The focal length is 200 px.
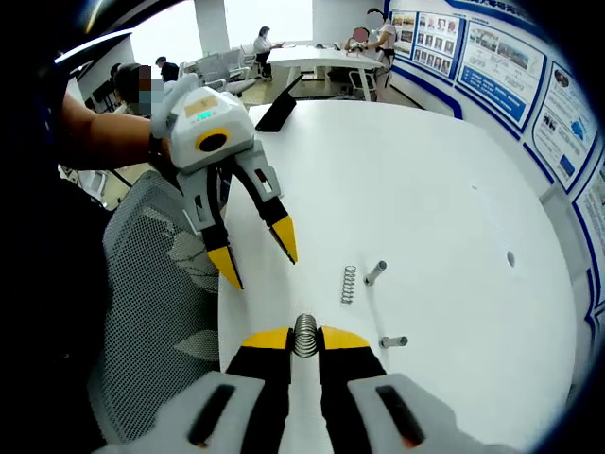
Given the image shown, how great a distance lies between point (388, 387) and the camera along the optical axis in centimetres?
4.7

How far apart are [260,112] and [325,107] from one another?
0.22 metres

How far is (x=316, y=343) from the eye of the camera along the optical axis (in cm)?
10.8

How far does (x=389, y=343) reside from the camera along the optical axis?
0.20 meters

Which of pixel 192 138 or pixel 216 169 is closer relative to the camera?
pixel 192 138

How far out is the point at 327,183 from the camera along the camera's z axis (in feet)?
1.21

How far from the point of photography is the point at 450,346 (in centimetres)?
20.5

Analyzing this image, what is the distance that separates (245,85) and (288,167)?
6.917 feet

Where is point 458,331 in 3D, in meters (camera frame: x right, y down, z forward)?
(0.235, 0.150, 0.215)

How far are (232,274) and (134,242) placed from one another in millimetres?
149

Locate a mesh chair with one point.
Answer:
(155,311)

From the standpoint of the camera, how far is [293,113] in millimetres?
540

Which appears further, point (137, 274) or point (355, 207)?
point (355, 207)

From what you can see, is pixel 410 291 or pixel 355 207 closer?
pixel 410 291

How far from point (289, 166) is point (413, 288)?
1.057ft

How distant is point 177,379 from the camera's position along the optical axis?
0.577 feet

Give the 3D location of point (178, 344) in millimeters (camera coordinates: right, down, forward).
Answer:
(-177, 153, 203)

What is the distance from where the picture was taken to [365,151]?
424 millimetres
